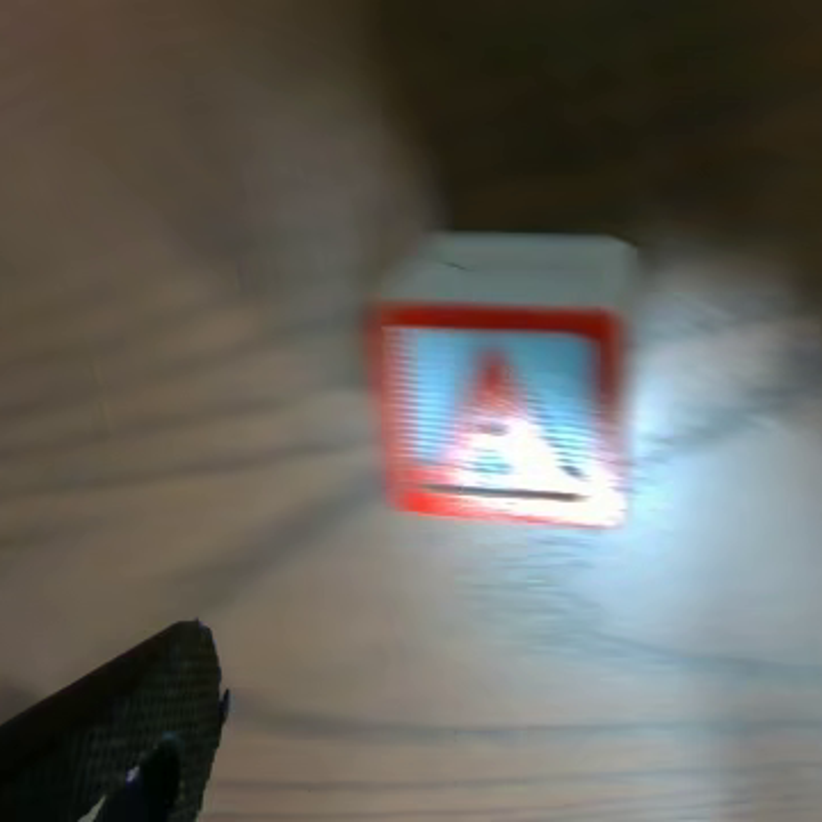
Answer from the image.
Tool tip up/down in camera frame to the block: up
